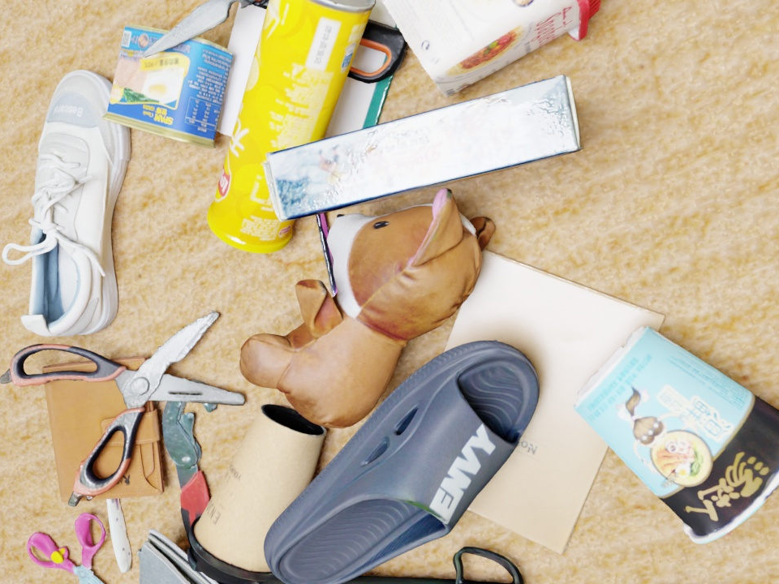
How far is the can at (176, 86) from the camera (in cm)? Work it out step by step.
Edges: (115, 72), (224, 96)
Physical span parallel to the image plane ≈ 9.5 cm
Span in pixels = √((224 − 115)² + (96 − 72)²) = 112 px
Focal length ≈ 740 px
Depth = focal length × physical span ÷ span in pixels = 740 × 9.5 ÷ 112 = 62.8 cm
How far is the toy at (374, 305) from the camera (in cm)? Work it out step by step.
Edges: (451, 192), (291, 406)
Physical span parallel to the image plane ≈ 19.9 cm
Span in pixels = √((451 − 291)² + (406 − 192)²) = 267 px
Depth = focal length × physical span ÷ span in pixels = 740 × 19.9 ÷ 267 = 55.2 cm
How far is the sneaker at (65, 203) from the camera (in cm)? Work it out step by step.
Edges: (77, 71), (55, 337)
Physical span parallel to the image plane ≈ 23.8 cm
Span in pixels = √((77 − 55)² + (337 − 71)²) = 267 px
Depth = focal length × physical span ÷ span in pixels = 740 × 23.8 ÷ 267 = 66.0 cm
